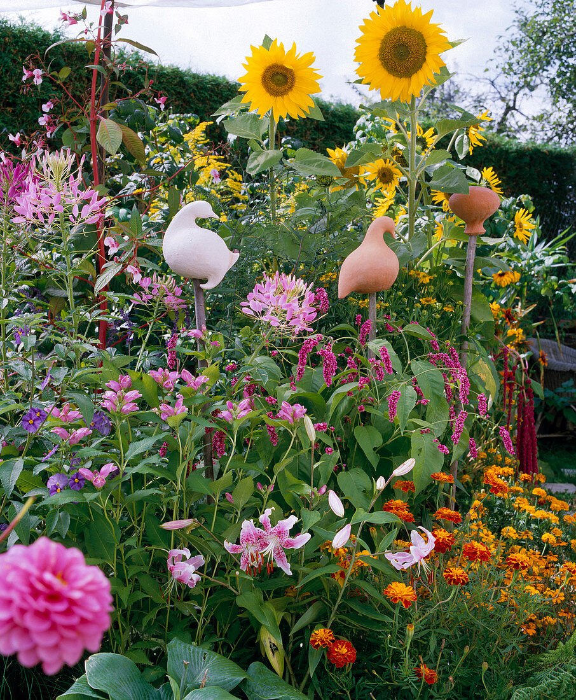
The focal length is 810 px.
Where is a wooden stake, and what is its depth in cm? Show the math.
Location: (202, 364)
Edges: (198, 279), (209, 478)
Span in pixels = √((209 − 198)² + (478 − 279)²) = 199 px
Real span ≈ 42.7 cm
Depth = focal length × real span / span in pixels = 810 × 42.7 / 199 = 173.8 cm
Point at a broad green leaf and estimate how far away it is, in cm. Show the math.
Location: (201, 666)
Edges: (168, 656), (241, 679)
Span in pixels = √((241 − 168)² + (679 − 656)²) = 77 px
Real span ≈ 13.5 cm
Depth = focal length × real span / span in pixels = 810 × 13.5 / 77 = 142.0 cm
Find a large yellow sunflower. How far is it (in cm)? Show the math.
Location: (280, 81)
Edges: (243, 64), (313, 103)
Span in pixels = √((313 − 243)² + (103 − 64)²) = 80 px
Real span ≈ 22.9 cm
Depth = focal length × real span / span in pixels = 810 × 22.9 / 80 = 231.9 cm
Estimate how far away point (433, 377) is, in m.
1.876
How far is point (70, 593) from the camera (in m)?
0.811
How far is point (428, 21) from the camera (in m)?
2.128
